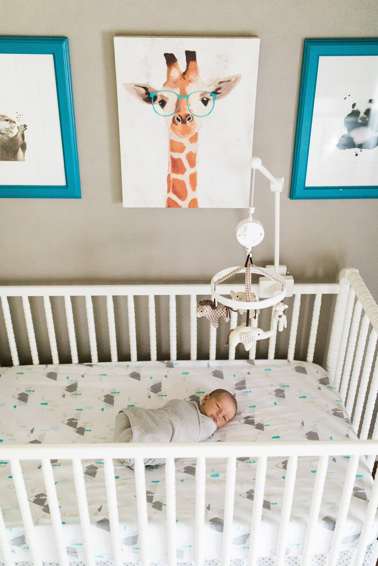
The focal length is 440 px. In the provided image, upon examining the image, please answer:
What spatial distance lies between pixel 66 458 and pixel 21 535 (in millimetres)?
387

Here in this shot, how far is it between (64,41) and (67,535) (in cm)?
155

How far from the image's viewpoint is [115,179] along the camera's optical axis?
170 centimetres

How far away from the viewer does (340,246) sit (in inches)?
71.5

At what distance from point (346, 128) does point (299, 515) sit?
4.27 feet

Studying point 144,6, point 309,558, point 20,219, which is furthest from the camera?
point 20,219

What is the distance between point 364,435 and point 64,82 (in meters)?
1.65

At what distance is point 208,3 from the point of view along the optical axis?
1477 mm

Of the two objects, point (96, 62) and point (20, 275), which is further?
point (20, 275)

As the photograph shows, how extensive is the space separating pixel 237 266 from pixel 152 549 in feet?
3.16

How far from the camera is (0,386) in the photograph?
5.68ft

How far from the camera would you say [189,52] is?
1503mm

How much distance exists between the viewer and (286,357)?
6.58ft

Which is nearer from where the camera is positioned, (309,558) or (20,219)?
(309,558)

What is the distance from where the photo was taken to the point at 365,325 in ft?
5.01

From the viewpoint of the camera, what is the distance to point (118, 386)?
1.74 meters

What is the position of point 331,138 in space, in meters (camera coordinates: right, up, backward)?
(0.52, 0.53, -1.63)

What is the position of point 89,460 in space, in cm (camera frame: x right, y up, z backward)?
(-32, -57, -141)

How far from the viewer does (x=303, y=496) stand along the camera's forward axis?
4.23 feet

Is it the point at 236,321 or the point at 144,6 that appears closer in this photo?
the point at 144,6

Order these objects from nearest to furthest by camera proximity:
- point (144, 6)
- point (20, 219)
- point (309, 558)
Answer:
1. point (309, 558)
2. point (144, 6)
3. point (20, 219)

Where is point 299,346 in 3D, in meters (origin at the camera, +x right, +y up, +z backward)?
(0.50, -0.29, -1.99)

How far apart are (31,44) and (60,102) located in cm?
20
